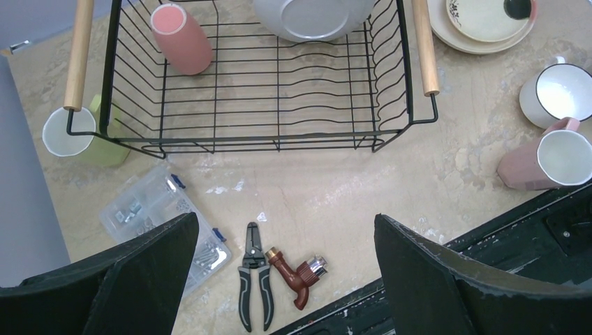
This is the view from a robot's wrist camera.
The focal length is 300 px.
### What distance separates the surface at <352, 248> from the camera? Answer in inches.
20.4 inches

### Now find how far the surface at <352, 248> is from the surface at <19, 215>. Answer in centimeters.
56.3 centimeters

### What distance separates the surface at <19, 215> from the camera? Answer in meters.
0.500 meters

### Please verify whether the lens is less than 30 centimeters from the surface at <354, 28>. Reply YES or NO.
NO

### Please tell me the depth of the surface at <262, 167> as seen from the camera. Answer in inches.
21.6 inches

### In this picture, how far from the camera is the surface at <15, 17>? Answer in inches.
22.9 inches

